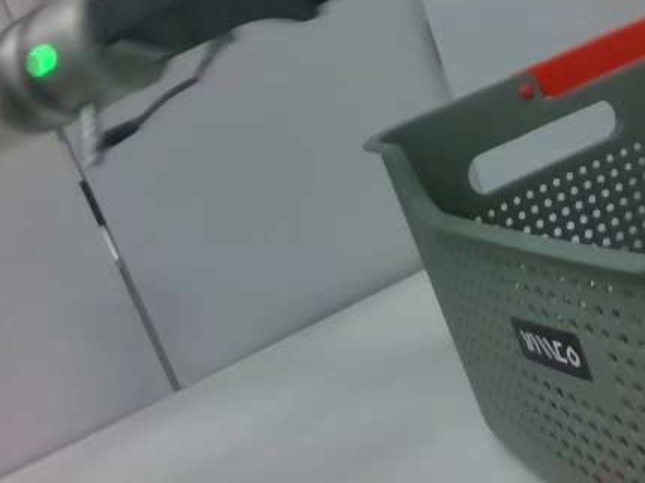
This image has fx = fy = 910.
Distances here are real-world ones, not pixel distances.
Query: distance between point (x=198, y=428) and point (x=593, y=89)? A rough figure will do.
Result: 42 centimetres
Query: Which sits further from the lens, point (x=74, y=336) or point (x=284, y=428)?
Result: point (x=74, y=336)
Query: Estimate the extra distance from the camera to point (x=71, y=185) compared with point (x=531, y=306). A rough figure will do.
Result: 43 centimetres
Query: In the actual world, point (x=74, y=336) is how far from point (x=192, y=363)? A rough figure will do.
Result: 11 centimetres
